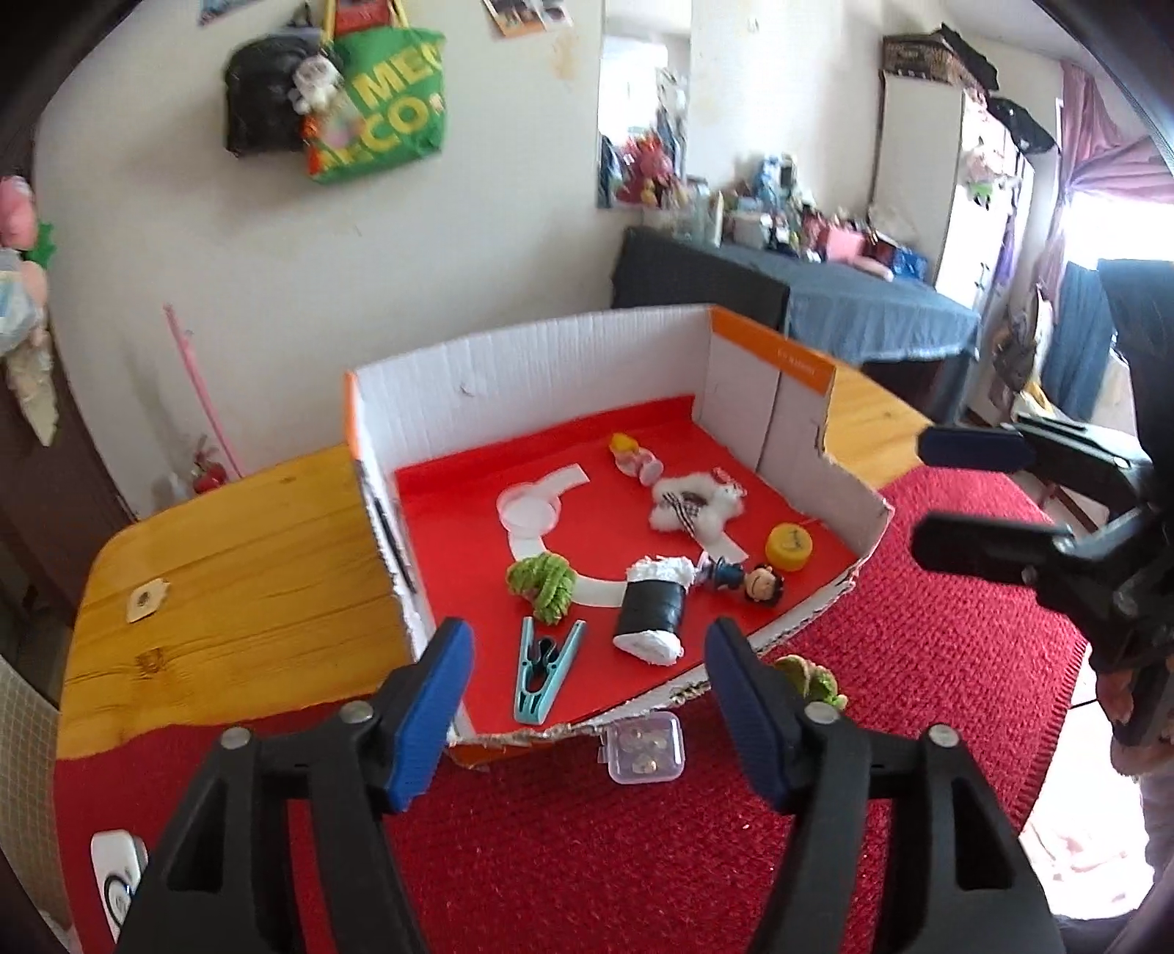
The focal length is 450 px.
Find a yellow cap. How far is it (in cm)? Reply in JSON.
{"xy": [789, 547], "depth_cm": 25.8}
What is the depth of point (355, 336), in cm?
106.4
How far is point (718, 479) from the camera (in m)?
0.33
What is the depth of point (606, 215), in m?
1.12
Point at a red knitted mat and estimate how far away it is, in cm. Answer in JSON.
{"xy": [918, 661], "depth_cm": 21.4}
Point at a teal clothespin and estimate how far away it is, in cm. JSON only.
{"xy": [547, 676], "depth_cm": 20.1}
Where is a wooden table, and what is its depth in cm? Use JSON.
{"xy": [221, 558], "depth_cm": 27.0}
